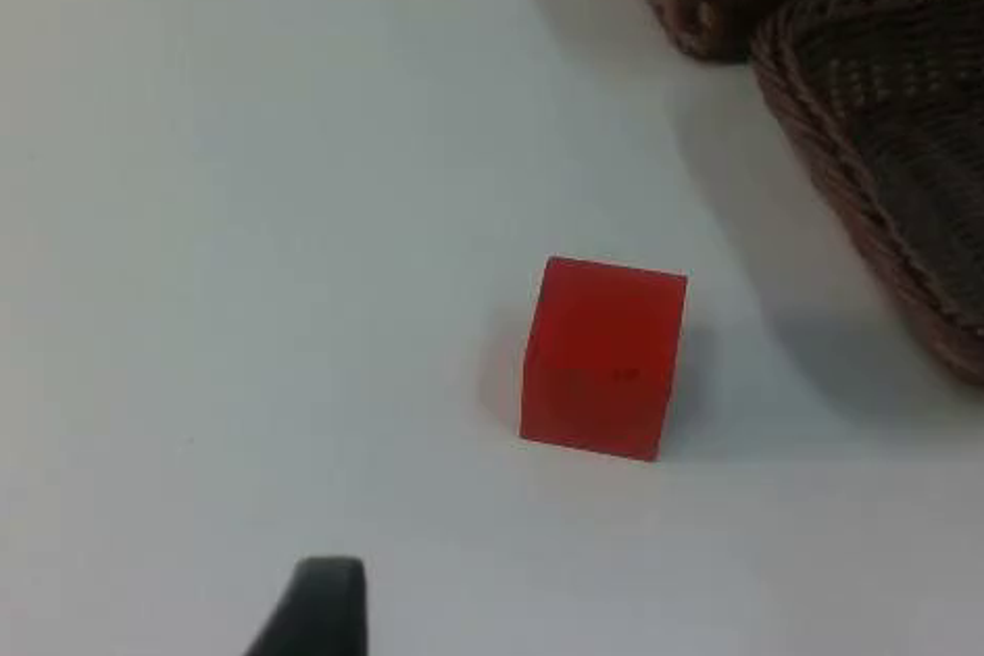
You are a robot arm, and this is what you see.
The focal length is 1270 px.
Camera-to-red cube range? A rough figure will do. 42 cm
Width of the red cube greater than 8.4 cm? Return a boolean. false
